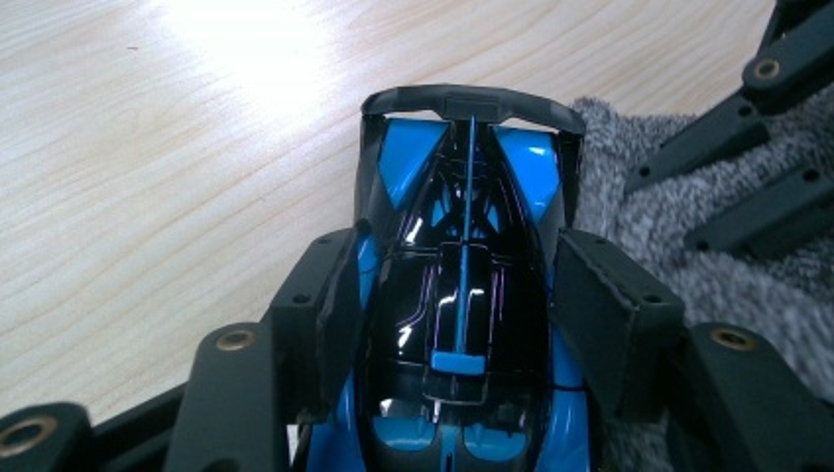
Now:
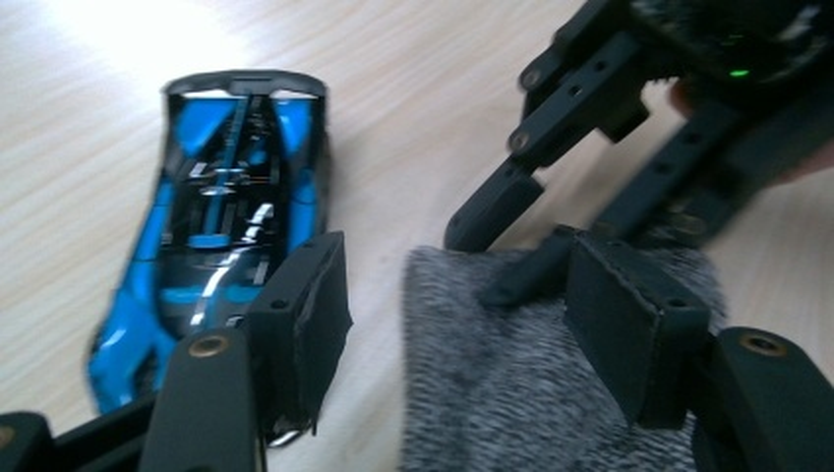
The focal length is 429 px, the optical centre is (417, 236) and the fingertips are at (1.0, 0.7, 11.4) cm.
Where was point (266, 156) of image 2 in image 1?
[502, 217]
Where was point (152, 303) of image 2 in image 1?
[361, 442]
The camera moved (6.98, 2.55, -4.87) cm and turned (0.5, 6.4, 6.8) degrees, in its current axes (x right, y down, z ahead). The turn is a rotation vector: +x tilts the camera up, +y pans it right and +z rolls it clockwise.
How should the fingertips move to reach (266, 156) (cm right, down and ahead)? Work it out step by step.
In image 1: (502, 217)
Lens distortion: small
With the camera's turn undone = (502, 217) rotated by (-0.5, -6.4, -6.8) degrees = (451, 214)
Disparity in x = 451 - 266 = 185 px
Pixels from centre = 451 - 417 = 34 px
Depth = (focal length * move right - pixels from centre * move ahead) / disparity = (429 * 6.98 - 34 * (-4.87)) / 185 = (2994.42 - (-165.58)) / 185 = 3160 / 185 = 17.1 cm
Right of the camera = (x - centre x) * depth / focal length = (266 - 417) * 17.1 / 429 = -6.0 cm
Down from the camera = (y - centre y) * depth / focal length = (156 - 236) * 17.1 / 429 = -3.2 cm
From the fingertips = (right, down, depth) - fingertips = (-6.0, -3.2, 17.1) - (1.0, 0.7, 11.4) = (-7.0, -3.9, 5.7) cm
Between the fingers? no
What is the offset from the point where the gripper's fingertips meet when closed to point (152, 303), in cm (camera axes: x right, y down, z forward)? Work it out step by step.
In image 1: (361, 442)
Lens distortion: small
With the camera's turn undone = (361, 442) rotated by (-0.5, -6.4, -6.8) degrees = (337, 459)
Disparity in x = 337 - 152 = 185 px
Pixels from centre = 337 - 417 = -80 px
Depth = (focal length * move right - pixels from centre * move ahead) / disparity = (429 * 6.98 - (-80) * (-4.87)) / 185 = (2994.42 - 389.6) / 185 = 2604.82 / 185 = 14.1 cm
Right of the camera = (x - centre x) * depth / focal length = (152 - 417) * 14.1 / 429 = -8.7 cm
Down from the camera = (y - centre y) * depth / focal length = (303 - 236) * 14.1 / 429 = 2.2 cm
From the fingertips = (right, down, depth) - fingertips = (-8.7, 2.2, 14.1) - (1.0, 0.7, 11.4) = (-9.7, 1.5, 2.7) cm
Between the fingers? no
